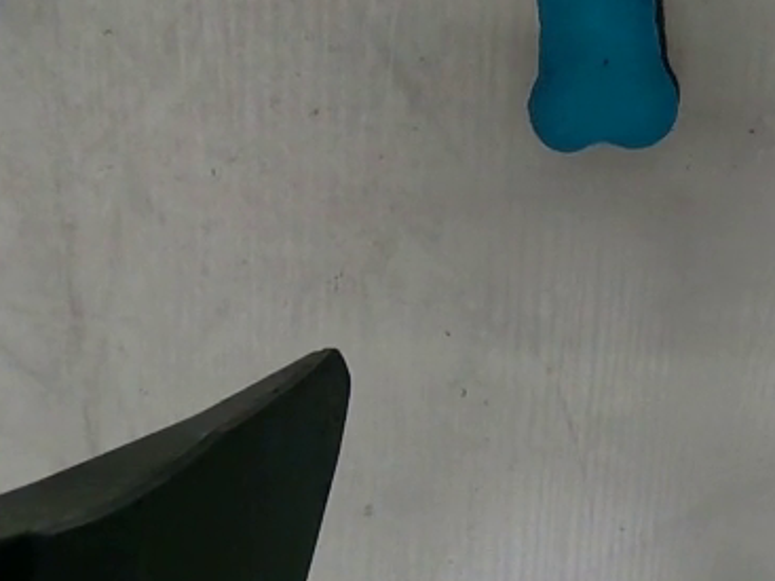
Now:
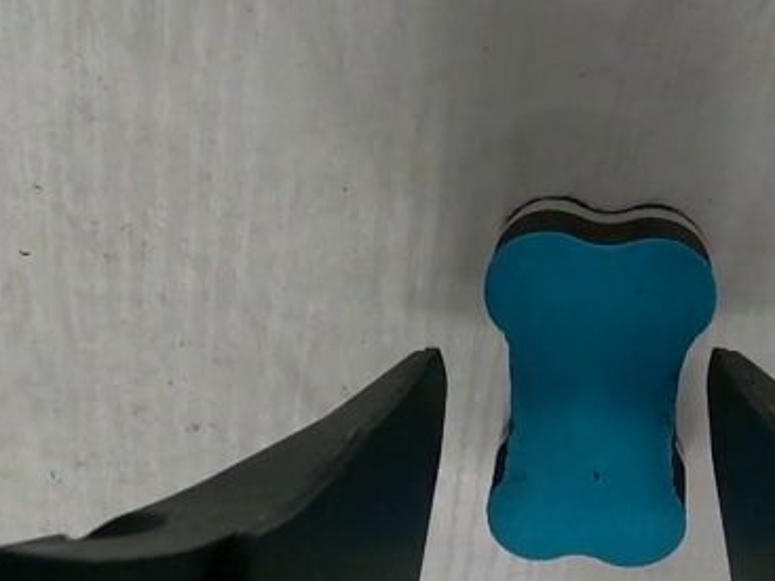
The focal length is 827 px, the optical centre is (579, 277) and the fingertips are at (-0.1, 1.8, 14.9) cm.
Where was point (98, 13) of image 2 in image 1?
out of view
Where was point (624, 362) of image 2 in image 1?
out of view
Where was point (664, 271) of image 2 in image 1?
out of view
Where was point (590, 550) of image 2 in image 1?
[608, 136]
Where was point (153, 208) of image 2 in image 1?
out of view
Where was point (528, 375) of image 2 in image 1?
out of view
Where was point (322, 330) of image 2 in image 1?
[404, 9]
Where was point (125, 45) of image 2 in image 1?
out of view
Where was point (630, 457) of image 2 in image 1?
[628, 40]
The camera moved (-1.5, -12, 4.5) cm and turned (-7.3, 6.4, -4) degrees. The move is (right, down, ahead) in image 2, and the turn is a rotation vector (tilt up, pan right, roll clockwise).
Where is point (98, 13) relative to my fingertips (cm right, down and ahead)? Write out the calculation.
In image 1: out of view, so can't triangulate
Estimated depth ≈ 14.6 cm
Right of the camera = (x − centre x) × depth / focal length = (98 − 579) × 14.6 / 827 = -8.5 cm
Down from the camera = (y − centre y) × depth / focal length = (13 − 277) × 14.6 / 827 = -4.7 cm
Offset = (right, down, depth) − fingertips = (-8.5, -4.7, 14.6) − (-0.1, 1.8, 14.9) = (-8.4, -6.5, -0.3) cm
Would the fingertips close on that exact spot? no
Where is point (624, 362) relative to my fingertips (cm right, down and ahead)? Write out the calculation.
In image 1: out of view, so can't triangulate
Estimated depth ≈ 14.5 cm
Right of the camera = (x − centre x) × depth / focal length = (624 − 579) × 14.5 / 827 = 0.8 cm
Down from the camera = (y − centre y) × depth / focal length = (362 − 277) × 14.5 / 827 = 1.5 cm
Offset = (right, down, depth) − fingertips = (0.8, 1.5, 14.5) − (-0.1, 1.8, 14.9) = (0.9, -0.3, -0.4) cm
Would the fingertips close on that exact spot? yes
